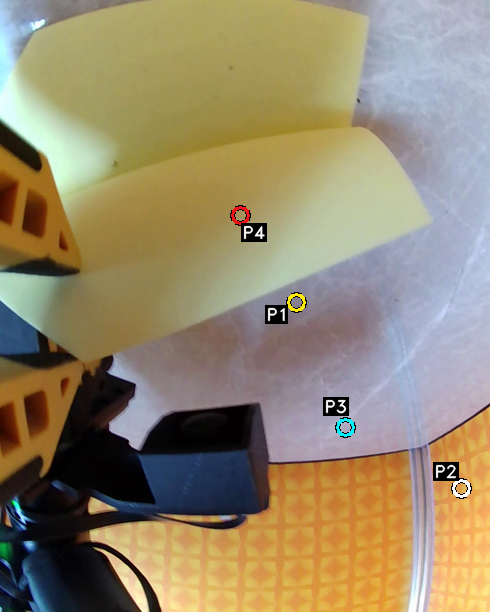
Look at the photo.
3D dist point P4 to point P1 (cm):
8.8
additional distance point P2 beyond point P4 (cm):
30.0
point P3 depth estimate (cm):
34.4
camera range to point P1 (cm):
16.2
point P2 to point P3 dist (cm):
34.2
